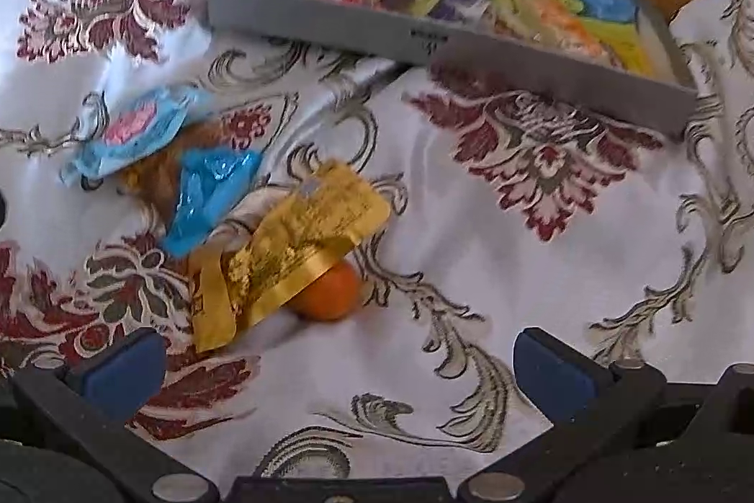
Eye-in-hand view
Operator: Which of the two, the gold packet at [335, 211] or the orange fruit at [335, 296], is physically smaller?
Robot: the orange fruit
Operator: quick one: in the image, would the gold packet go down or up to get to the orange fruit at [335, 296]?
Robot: down
